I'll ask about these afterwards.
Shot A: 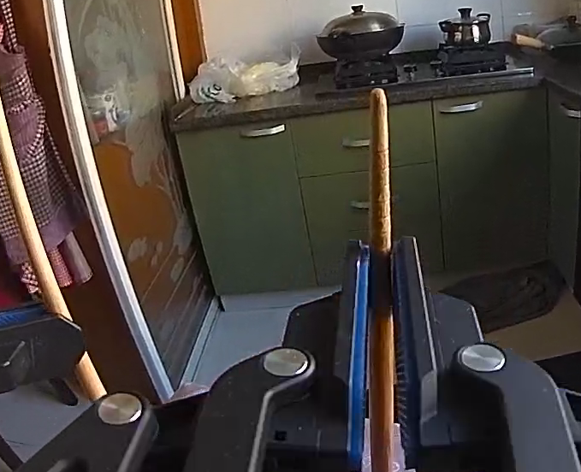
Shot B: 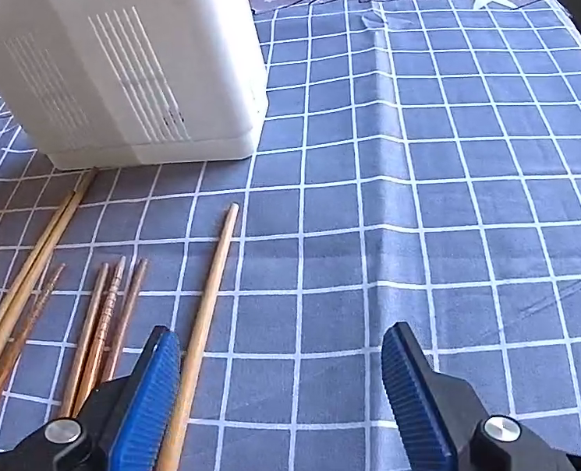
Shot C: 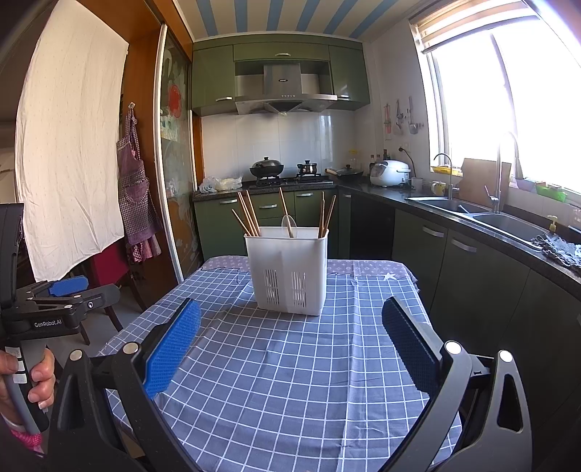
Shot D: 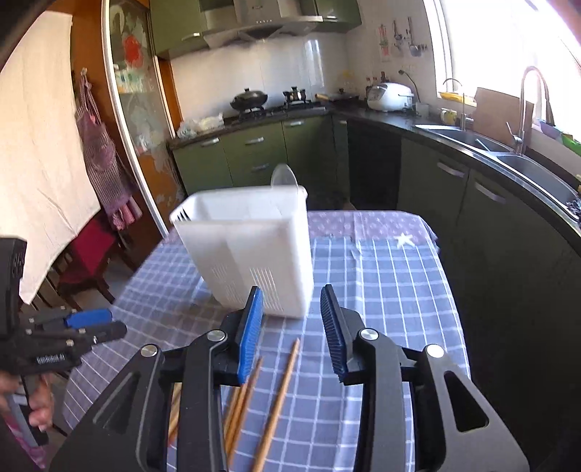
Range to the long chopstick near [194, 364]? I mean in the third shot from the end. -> 0.6 feet.
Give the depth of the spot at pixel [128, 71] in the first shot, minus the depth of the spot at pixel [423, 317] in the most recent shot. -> 4.1 feet.
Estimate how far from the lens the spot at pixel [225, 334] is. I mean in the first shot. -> 6.4 feet.
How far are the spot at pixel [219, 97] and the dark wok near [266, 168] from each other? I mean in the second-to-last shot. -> 2.7 feet.
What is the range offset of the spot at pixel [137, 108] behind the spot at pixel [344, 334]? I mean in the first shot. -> 4.8 feet.
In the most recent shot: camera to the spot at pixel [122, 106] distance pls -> 2.7 feet.
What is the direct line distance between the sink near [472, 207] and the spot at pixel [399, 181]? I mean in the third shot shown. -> 2.4 feet.
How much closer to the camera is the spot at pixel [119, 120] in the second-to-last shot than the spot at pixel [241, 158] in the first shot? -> 2.4 feet.
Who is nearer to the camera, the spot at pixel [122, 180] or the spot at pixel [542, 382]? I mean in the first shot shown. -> The spot at pixel [542, 382].
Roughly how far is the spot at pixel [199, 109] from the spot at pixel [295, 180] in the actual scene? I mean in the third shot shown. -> 3.9 feet.
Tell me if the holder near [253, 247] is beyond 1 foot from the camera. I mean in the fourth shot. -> No.
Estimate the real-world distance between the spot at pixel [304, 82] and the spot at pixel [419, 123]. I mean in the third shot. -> 4.5 feet.
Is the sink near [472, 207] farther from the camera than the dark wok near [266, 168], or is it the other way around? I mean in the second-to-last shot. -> The dark wok.
